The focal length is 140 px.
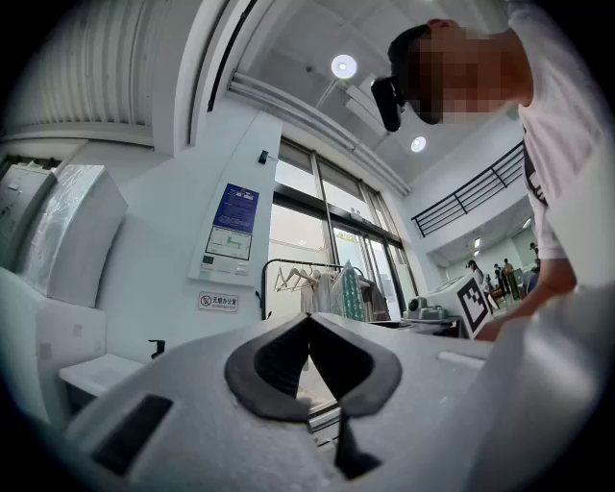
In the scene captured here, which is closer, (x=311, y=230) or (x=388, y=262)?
(x=311, y=230)

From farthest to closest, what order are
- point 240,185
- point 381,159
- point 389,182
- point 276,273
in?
point 389,182, point 381,159, point 240,185, point 276,273

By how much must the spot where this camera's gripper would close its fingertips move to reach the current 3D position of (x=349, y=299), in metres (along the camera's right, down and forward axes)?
(0.033, 0.003, 0.025)

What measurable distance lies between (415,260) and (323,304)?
364.4 cm

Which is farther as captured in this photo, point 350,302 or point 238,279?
point 238,279

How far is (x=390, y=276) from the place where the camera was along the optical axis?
8.917 feet

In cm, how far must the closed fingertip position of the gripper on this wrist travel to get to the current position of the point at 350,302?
4.2

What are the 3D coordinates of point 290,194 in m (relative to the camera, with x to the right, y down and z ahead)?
(-0.232, -0.672, 1.956)

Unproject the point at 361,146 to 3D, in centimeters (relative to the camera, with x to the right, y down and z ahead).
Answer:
(148.8, -263.9, 341.5)

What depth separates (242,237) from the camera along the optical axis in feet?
3.391

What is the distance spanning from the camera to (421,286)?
3.033m

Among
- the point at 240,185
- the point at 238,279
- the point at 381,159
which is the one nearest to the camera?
the point at 238,279

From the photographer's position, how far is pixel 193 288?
742 mm

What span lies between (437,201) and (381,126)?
9.883 feet

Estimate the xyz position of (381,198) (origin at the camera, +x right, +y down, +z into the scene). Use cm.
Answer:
(258.9, -156.3, 467.6)

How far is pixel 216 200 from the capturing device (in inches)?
40.91

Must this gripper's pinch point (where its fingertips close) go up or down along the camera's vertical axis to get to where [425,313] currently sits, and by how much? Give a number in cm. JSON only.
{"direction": "down", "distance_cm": 4.0}

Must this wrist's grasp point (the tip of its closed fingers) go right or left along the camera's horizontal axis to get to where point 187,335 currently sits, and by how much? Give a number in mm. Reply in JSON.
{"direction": "left", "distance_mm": 686}

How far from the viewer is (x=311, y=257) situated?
1839 mm

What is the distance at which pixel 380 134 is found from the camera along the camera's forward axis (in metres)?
3.392

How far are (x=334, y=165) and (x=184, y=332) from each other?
14.300ft

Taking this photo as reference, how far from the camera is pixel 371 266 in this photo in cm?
237.8

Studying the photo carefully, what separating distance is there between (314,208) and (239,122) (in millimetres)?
1813

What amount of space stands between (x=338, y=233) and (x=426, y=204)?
425.5 cm

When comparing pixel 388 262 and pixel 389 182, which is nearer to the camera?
pixel 388 262

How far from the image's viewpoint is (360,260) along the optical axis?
7.665ft

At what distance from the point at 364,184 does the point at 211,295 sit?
4784 mm
